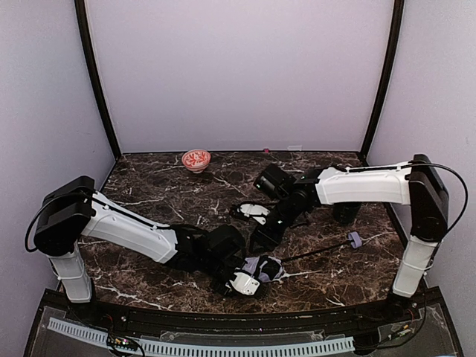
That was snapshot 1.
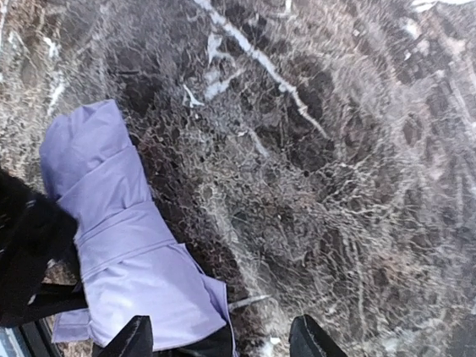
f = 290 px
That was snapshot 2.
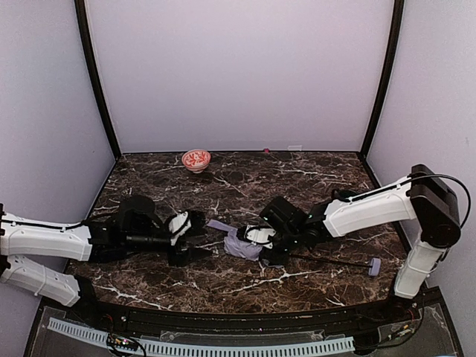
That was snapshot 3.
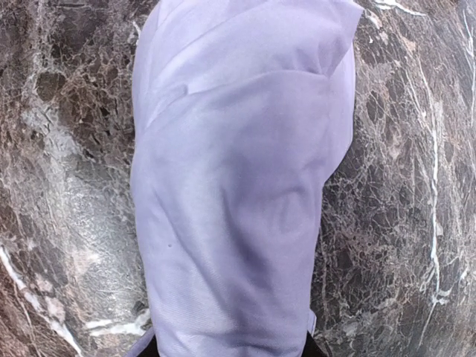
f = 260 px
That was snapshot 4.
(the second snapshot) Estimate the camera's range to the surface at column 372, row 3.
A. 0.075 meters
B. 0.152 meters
B

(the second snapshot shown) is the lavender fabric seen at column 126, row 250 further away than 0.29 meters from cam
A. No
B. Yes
A

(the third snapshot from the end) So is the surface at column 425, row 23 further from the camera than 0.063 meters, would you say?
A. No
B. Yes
B

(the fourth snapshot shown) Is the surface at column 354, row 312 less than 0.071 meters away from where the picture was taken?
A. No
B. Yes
A

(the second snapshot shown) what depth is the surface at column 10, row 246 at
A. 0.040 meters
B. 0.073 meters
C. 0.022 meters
B

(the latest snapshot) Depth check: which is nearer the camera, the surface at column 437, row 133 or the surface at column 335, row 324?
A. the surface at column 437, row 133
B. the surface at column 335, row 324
B

